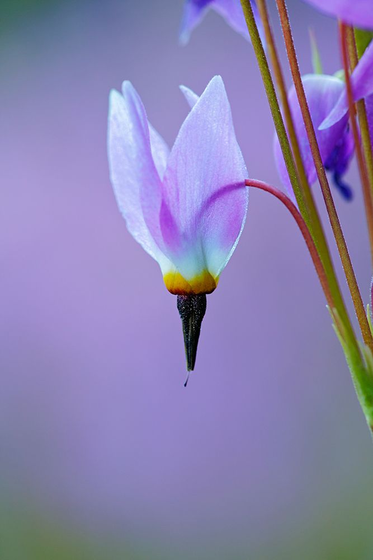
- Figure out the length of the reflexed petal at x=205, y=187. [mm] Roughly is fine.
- approx. 18 mm
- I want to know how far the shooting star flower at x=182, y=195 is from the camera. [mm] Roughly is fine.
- approx. 88 mm
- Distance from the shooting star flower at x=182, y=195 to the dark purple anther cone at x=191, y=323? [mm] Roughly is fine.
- approx. 12 mm
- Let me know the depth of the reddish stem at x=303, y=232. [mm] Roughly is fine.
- approx. 82 mm
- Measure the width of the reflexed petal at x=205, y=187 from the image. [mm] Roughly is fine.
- approx. 8 mm
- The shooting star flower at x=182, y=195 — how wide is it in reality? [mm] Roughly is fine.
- approx. 12 mm
